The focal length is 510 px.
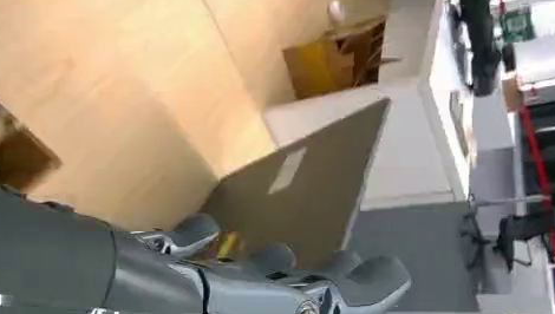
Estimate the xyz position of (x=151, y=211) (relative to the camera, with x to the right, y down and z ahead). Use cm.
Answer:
(-13.1, 5.7, 53.8)

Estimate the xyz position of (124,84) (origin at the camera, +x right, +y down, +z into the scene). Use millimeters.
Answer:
(-159, -76, 528)

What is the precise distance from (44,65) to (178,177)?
0.20 meters

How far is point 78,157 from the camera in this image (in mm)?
470

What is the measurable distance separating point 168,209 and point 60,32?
21.3 centimetres

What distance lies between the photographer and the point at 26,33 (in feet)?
1.42

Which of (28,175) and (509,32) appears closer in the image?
(28,175)

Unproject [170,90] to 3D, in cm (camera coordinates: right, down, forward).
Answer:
(-12.4, -7.8, 59.1)

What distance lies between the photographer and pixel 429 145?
70.5cm

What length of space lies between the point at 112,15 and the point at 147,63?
0.06 metres

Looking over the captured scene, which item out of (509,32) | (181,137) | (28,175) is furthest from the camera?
(509,32)

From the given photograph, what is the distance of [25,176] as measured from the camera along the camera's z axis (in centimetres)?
28.3

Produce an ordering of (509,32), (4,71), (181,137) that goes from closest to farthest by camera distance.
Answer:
(4,71), (181,137), (509,32)

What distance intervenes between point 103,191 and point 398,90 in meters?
0.40

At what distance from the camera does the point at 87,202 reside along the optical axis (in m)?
0.47

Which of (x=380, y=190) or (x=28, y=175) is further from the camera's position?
(x=380, y=190)

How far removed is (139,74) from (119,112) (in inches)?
2.17

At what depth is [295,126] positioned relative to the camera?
2.517ft

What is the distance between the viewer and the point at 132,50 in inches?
21.45

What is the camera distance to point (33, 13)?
44.1 cm

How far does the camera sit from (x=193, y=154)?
24.18 inches

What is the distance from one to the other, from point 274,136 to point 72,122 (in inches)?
14.50

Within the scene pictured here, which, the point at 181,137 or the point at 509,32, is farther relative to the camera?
the point at 509,32
